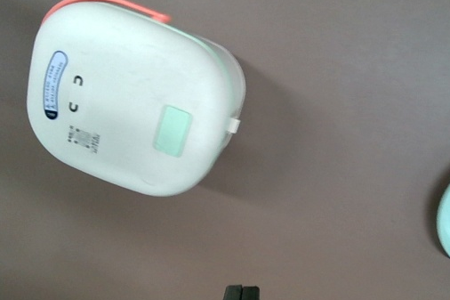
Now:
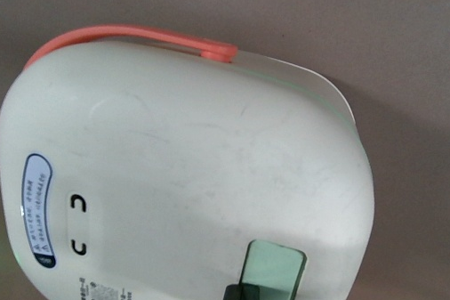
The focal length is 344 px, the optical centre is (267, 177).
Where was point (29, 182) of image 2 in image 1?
[52, 67]
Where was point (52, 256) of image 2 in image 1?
[56, 112]
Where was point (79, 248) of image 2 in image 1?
[73, 107]
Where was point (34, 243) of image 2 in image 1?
[46, 103]
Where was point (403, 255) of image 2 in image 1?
[273, 180]
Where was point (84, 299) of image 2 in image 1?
[69, 140]
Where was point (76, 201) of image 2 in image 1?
[77, 79]
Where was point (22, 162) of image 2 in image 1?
[50, 55]
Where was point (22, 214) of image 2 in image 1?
[43, 85]
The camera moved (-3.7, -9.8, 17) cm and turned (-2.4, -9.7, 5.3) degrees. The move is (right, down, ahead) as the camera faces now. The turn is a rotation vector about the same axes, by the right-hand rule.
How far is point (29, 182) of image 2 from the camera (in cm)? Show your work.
In image 1: (52, 67)
Lens distortion: small
With the camera's turn undone = (52, 67) rotated by (2.4, 9.7, -5.3) degrees = (115, 78)
Parallax in y = 78 − 182 = -104 px
Pixels from centre = 78 − 177 = -99 px
Depth = (focal length × move down − pixels from centre × move ahead) ÷ parallax = (344 × (-9.8) − (-99) × 17) ÷ (-104) = (-3371.2 − (-1683)) ÷ (-104) = -1688.2 ÷ (-104) = 16.2 cm
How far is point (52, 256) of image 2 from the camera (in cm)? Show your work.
In image 1: (56, 112)
Lens distortion: small
With the camera's turn undone = (56, 112) rotated by (2.4, 9.7, -5.3) degrees = (123, 119)
Parallax in y = 119 − 256 = -137 px
Pixels from centre = 119 − 177 = -58 px
Depth = (focal length × move down − pixels from centre × move ahead) ÷ parallax = (344 × (-9.8) − (-58) × 17) ÷ (-137) = (-3371.2 − (-986)) ÷ (-137) = -2385.2 ÷ (-137) = 17.4 cm
